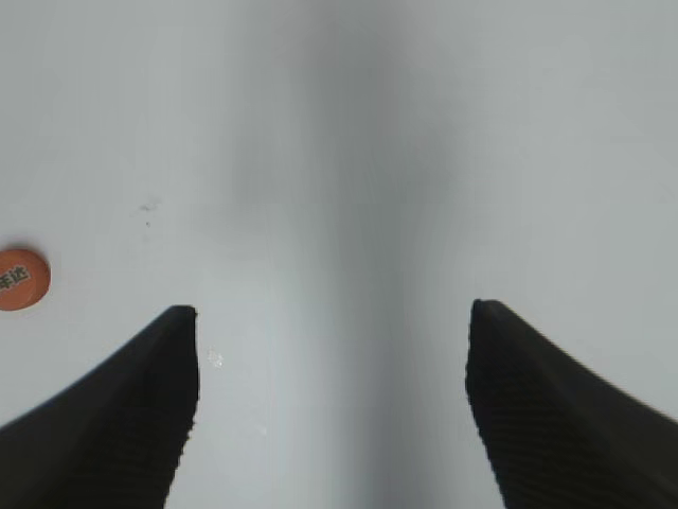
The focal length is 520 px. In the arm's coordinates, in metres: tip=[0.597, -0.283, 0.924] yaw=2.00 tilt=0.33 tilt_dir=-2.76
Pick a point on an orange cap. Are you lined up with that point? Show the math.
Orange cap: at (24, 270)
Going straight down, the gripper lands at: (326, 256)
Error right in the picture ≈ -0.143 m
Error up in the picture ≈ -0.004 m
Picture right, in the arm's axes = (cos(yaw), sin(yaw)) = (cos(2.00), sin(2.00)) = (-0.416, 0.909)
Picture up, in the arm's axes = (-sin(yaw), cos(yaw)) = (-0.909, -0.416)
Move = error right * picture right + error up * picture up = -0.143 * (-0.416, 0.909) + (-0.004) * (-0.909, -0.416) = (0.063, -0.128) m
Target = tip + move = (0.597, -0.283) + (0.063, -0.128) = (0.660, -0.411) m
Length of the move = sqrt(0.063^2 + (-0.128)^2) = 0.143 m
Lined up (within 0.02 m)? 0.143 >= 0.02, so no
